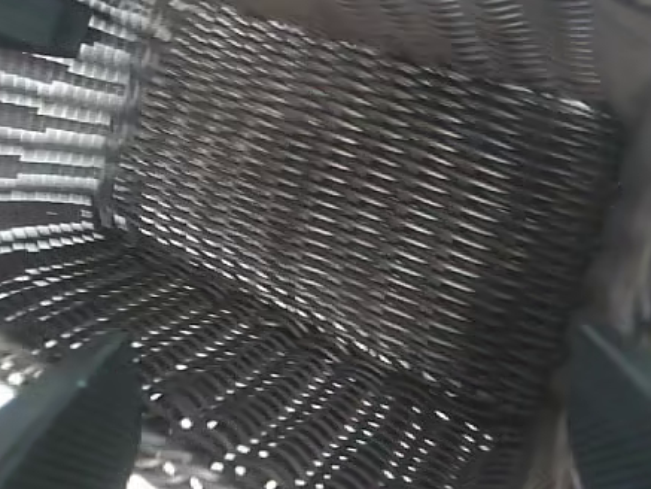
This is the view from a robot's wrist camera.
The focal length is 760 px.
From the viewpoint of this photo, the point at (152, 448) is 25.7 centimeters away.
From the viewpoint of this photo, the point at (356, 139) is 34.2 centimeters away.
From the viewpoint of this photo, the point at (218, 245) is 37.4 centimeters away.
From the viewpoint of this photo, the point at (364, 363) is 32.9 centimeters away.
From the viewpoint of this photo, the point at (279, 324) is 34.9 centimeters away.
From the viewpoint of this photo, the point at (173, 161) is 39.4 centimeters away.
